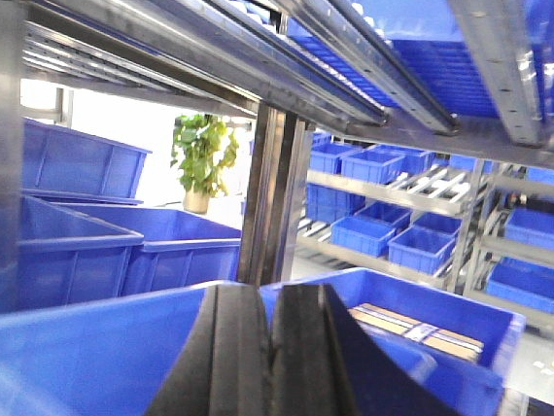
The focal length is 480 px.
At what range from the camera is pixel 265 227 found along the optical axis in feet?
3.522

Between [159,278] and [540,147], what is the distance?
742mm

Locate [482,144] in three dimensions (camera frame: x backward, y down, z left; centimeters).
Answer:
(-93.1, -12.1, -38.9)

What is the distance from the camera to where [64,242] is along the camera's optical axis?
71.8 centimetres

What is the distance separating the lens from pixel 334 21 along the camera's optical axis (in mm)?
479

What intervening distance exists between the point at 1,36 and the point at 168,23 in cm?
17.6

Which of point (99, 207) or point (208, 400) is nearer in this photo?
point (208, 400)

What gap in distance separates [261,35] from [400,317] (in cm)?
71.4

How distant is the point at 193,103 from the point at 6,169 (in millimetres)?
812

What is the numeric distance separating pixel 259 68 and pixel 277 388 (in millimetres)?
676

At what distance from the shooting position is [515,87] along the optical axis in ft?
1.751

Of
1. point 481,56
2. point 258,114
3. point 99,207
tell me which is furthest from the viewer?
point 99,207

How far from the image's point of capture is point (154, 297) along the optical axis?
23.71 inches

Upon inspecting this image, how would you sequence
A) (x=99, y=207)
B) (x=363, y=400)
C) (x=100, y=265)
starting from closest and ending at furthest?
(x=363, y=400) < (x=100, y=265) < (x=99, y=207)

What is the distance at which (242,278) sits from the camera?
1124 mm

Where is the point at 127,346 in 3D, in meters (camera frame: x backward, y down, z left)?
(-0.571, 0.161, 0.173)

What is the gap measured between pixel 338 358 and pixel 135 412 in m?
0.582

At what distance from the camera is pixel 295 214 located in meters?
1.075

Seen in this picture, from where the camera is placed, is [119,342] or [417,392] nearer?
[417,392]

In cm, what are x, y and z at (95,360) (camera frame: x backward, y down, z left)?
(-53.3, 16.5, 19.6)

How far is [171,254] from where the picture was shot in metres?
0.951

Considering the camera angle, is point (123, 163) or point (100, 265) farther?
point (123, 163)

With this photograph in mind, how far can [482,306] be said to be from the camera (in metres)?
1.024
